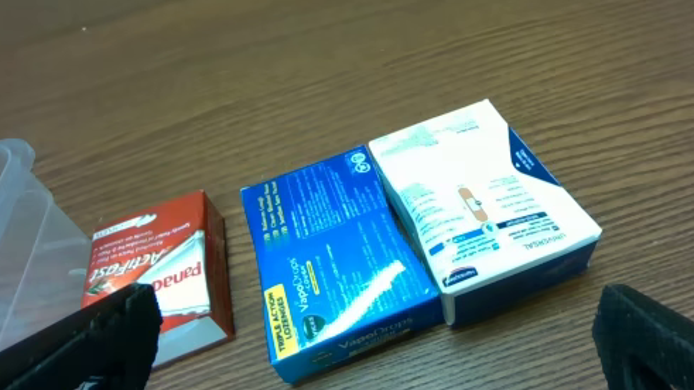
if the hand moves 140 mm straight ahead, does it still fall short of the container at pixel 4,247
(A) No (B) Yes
A
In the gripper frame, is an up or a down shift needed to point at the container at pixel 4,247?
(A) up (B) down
B
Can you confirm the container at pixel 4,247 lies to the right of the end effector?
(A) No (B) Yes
A
